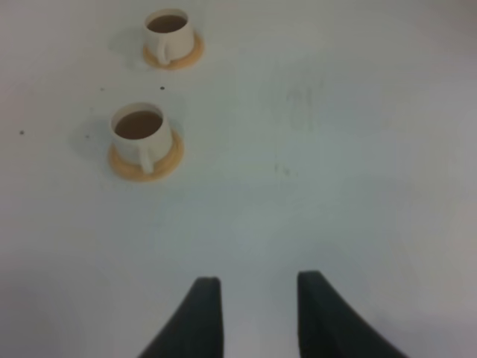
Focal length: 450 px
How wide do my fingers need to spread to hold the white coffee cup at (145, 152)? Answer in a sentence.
A gripper closing on the white coffee cup at (145, 152) needs an opening of about 66 millimeters.

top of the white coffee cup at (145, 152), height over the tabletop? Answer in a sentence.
Measured up from the tabletop, the highest point of the white coffee cup at (145, 152) is at 47 millimeters.

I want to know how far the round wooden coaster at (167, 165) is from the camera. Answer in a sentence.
Seen from the camera, the round wooden coaster at (167, 165) lies at a depth of 482 millimeters.

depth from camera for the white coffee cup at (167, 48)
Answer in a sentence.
The camera is separated from the white coffee cup at (167, 48) by 569 millimeters.

